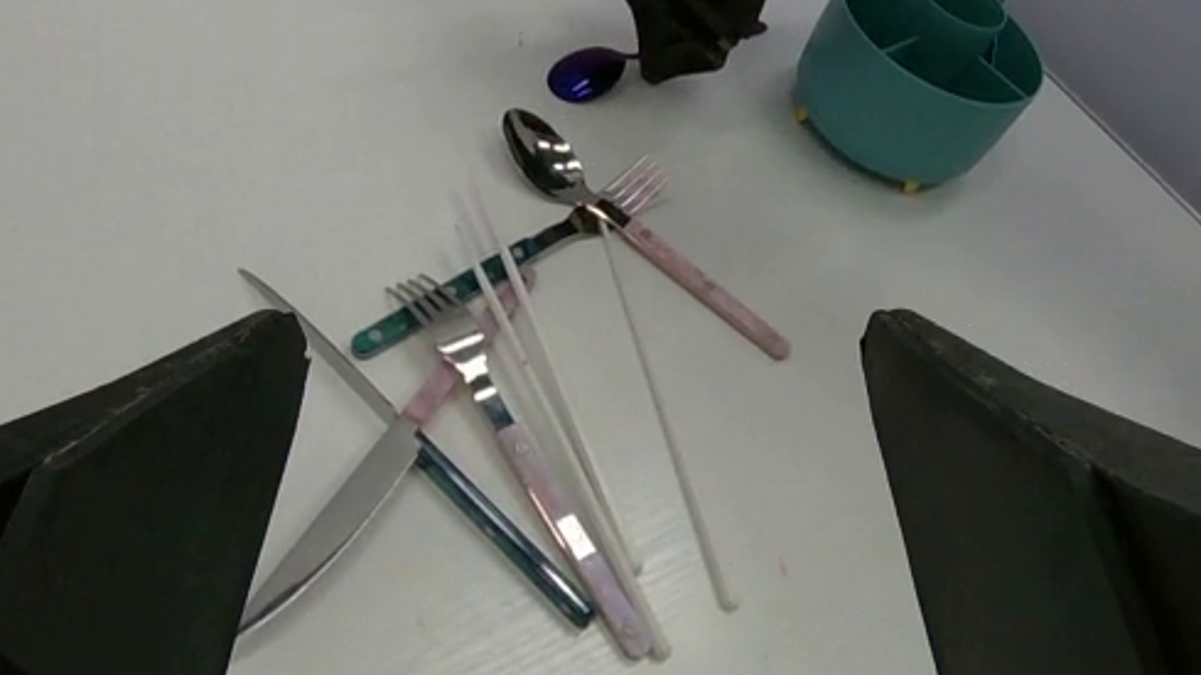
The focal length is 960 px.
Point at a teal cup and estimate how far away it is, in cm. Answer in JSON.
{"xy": [919, 74], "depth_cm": 64.1}
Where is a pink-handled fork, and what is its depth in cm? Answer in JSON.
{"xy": [539, 474], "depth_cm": 43.8}
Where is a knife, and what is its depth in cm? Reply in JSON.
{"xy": [359, 504], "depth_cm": 40.3}
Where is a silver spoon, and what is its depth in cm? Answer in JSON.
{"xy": [544, 148], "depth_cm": 55.3}
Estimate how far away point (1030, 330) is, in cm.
61.1
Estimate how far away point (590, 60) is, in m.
0.627
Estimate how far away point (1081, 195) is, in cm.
72.5
